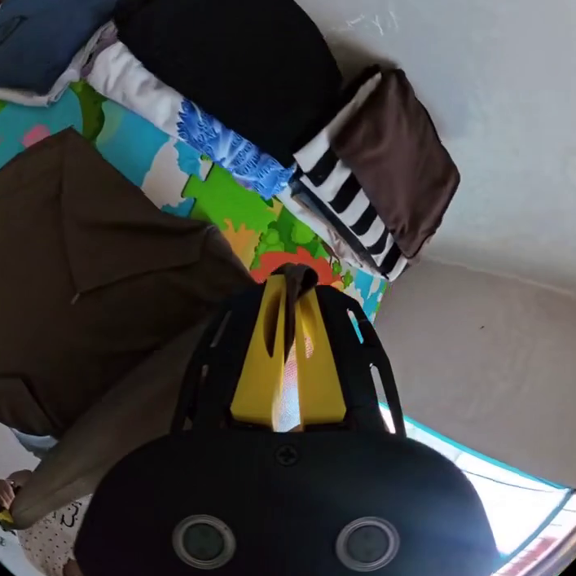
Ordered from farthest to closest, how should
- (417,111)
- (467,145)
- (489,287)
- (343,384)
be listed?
(489,287), (467,145), (417,111), (343,384)

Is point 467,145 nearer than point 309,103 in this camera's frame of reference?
No

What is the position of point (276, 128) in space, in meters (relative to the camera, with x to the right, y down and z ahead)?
(-0.016, -0.228, 0.281)

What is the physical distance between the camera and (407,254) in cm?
47.1

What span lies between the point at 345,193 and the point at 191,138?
26.8 centimetres

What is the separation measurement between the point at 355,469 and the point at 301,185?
45.0 cm

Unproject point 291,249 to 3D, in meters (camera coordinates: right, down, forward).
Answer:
(0.008, -0.092, 0.543)

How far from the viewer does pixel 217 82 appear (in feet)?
0.735

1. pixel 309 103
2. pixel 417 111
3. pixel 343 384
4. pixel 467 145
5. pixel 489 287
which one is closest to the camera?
pixel 343 384

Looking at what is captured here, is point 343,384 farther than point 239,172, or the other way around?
point 239,172

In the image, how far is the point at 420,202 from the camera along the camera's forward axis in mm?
406

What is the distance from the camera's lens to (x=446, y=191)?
0.430 m

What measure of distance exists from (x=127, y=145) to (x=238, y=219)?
260 millimetres

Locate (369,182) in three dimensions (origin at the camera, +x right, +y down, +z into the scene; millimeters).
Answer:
(141, -182, 356)

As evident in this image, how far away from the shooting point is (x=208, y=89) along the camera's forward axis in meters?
0.226

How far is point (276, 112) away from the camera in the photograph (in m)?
0.271

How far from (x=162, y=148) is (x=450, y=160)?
0.630 meters

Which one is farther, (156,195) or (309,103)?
(156,195)

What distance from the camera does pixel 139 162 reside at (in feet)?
1.033

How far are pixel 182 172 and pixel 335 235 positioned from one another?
0.373m

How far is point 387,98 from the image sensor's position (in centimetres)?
30.6

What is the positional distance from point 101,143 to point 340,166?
420 mm

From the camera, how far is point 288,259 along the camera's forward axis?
0.542 meters
